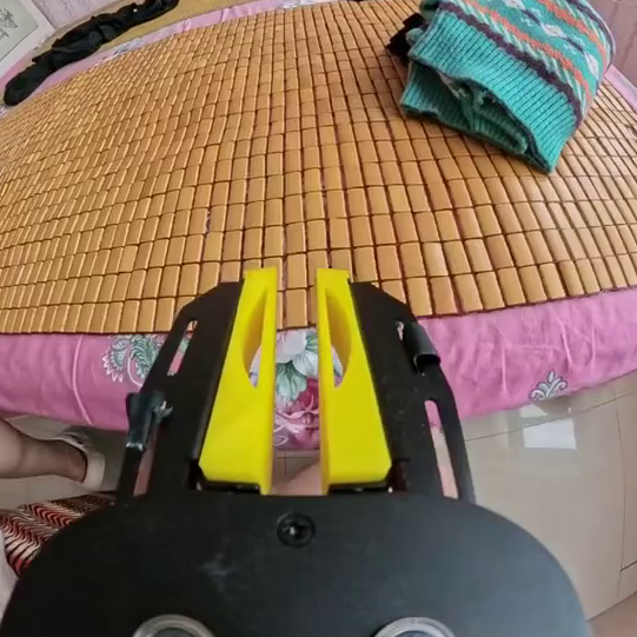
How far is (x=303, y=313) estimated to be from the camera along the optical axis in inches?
12.11

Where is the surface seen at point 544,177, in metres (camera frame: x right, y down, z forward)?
(0.281, -0.160, 0.328)

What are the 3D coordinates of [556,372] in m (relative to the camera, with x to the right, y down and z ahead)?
(0.235, 0.060, 0.282)

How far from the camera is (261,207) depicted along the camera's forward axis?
35.4cm

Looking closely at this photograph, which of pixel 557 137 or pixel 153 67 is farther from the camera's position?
pixel 153 67

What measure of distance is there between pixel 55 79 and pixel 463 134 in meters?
1.190

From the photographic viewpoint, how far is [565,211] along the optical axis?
12.24 inches

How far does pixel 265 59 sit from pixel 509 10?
1.412 ft

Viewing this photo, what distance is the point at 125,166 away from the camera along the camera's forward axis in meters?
0.417

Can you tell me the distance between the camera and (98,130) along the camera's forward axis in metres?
0.477

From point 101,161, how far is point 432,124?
1.716 feet

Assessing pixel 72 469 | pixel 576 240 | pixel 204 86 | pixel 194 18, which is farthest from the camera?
pixel 72 469

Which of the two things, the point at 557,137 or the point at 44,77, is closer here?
the point at 557,137

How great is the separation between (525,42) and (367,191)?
32.7cm

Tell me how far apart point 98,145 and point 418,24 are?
1.918 feet

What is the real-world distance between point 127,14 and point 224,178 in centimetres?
108.6

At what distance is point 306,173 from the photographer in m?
0.364

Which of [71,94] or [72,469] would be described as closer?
[71,94]

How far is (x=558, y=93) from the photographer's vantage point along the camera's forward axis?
11.77 inches

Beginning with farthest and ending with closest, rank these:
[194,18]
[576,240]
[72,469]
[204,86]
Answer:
[72,469], [194,18], [204,86], [576,240]

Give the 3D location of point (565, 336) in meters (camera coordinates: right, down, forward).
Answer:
(0.242, 0.025, 0.277)

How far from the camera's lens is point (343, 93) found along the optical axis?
1.361ft

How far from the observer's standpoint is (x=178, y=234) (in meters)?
0.351
